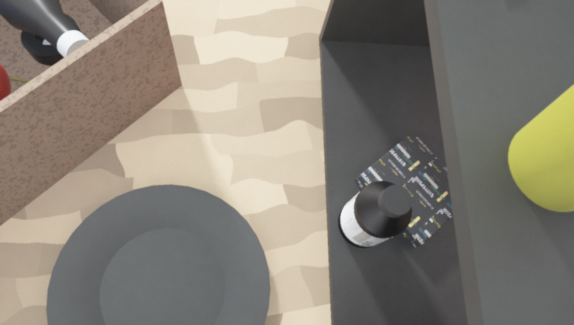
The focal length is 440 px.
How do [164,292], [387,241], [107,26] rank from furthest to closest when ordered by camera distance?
1. [107,26]
2. [387,241]
3. [164,292]

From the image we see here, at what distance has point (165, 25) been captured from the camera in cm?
45.8

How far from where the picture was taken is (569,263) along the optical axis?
21.2 cm

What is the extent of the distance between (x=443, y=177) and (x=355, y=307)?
0.193m

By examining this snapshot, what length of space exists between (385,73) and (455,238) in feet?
0.790

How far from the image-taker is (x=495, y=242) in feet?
0.693

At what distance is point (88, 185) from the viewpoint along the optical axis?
0.528 meters

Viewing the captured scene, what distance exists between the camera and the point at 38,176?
1.597 ft

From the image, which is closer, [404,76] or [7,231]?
[7,231]

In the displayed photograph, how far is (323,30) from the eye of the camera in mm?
601

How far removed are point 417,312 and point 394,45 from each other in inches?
14.30

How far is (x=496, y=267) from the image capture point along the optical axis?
0.207 meters

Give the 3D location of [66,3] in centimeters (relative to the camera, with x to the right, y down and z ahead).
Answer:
(-30.4, -21.9, 60.1)

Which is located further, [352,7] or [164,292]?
[352,7]

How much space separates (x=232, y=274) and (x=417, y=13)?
402 millimetres

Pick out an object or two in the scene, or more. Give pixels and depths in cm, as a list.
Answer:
- bottle [376,214]: 43.5 cm
- box [421,183]: 53.7 cm

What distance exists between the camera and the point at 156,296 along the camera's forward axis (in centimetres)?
49.3

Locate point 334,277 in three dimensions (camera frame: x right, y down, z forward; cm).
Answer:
(5.6, 13.5, 51.3)
